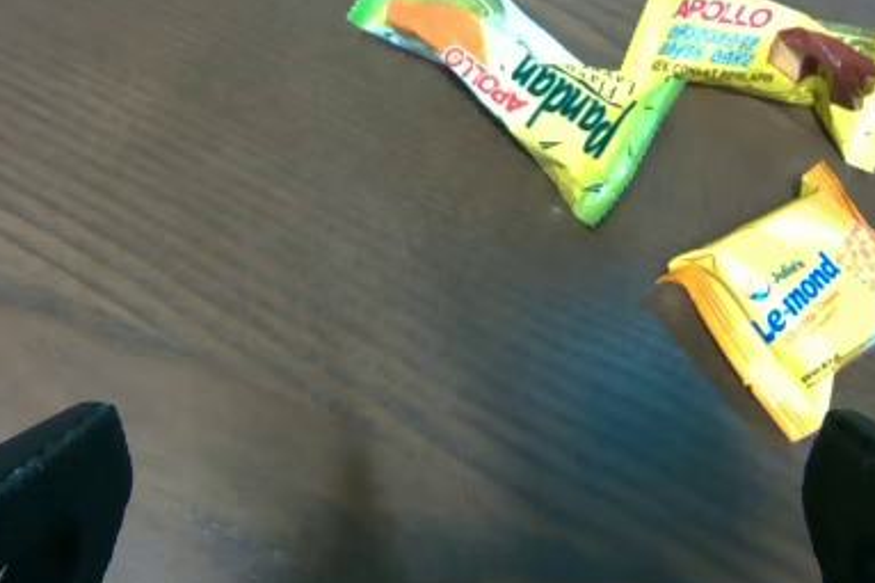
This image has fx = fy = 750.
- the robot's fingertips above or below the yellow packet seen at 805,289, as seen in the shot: below
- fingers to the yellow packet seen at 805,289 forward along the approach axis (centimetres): 11.2
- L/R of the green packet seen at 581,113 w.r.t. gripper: right
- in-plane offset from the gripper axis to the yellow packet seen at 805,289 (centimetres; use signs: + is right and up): [+10.1, -5.2]
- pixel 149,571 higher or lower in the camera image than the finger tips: lower
